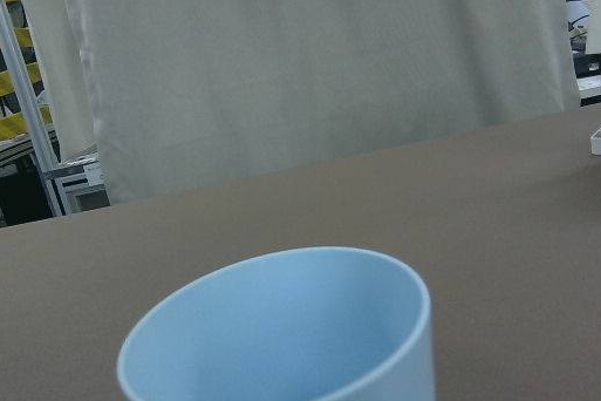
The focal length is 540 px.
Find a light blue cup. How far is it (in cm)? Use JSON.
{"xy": [295, 348], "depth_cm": 19.6}
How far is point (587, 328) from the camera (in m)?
0.233
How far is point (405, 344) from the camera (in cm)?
14.8
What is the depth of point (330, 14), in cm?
113.4
